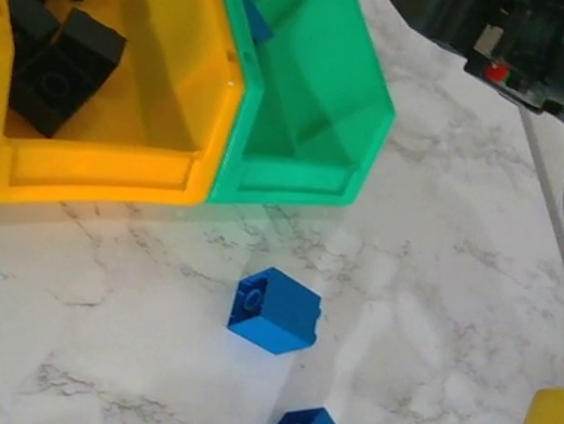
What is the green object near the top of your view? A plastic bin
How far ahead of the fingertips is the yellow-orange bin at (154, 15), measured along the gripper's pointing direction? It's 27.8 centimetres.
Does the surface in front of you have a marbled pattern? Yes, it does.
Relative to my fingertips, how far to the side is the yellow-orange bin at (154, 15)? Approximately 4.7 centimetres to the left.
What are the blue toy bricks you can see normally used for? Building things in play
